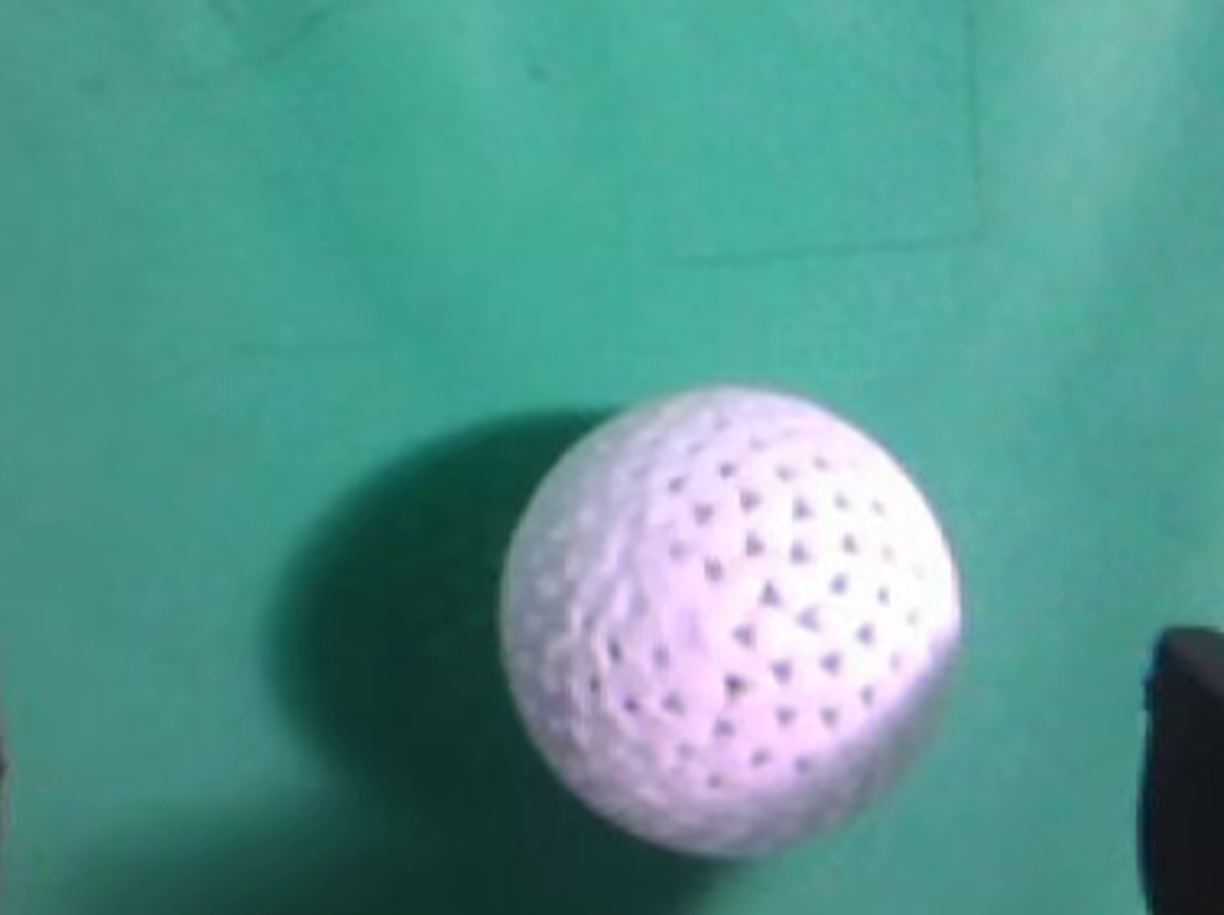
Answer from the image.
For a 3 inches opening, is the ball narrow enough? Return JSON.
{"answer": true}
